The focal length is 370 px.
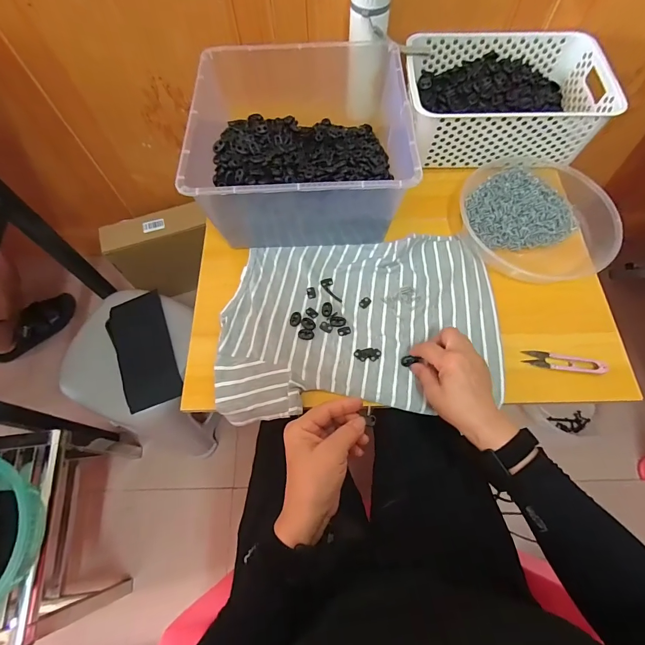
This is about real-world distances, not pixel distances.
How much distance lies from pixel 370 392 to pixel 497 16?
0.649 m

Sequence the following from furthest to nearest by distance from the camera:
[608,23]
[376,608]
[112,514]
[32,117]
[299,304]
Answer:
1. [112,514]
2. [32,117]
3. [608,23]
4. [299,304]
5. [376,608]

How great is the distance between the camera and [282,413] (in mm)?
483

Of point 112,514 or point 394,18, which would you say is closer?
point 394,18

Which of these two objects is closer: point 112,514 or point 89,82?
point 89,82

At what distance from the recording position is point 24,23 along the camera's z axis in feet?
1.985

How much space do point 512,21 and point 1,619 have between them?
4.193 feet

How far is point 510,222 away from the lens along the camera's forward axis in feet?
1.901

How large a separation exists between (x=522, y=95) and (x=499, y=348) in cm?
45.9

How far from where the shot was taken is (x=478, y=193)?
1.976 feet

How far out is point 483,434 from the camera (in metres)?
0.401

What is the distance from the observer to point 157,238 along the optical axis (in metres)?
0.935

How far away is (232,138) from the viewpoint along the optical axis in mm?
575

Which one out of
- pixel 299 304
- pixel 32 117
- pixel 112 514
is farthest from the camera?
pixel 112 514

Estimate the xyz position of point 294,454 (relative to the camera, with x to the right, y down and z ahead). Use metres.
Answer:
(-0.027, 0.126, 0.354)

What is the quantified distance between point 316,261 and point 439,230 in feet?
0.696

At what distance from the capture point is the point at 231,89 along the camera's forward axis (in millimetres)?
617

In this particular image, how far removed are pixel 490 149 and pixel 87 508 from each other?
1.162m

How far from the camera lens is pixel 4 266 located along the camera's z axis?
102.1 cm

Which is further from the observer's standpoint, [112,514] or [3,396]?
[3,396]

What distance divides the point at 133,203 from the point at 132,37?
401 millimetres

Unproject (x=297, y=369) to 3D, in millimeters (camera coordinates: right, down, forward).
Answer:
(-34, 64, 498)

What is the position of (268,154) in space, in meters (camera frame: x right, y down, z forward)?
(-0.082, -0.256, 0.565)
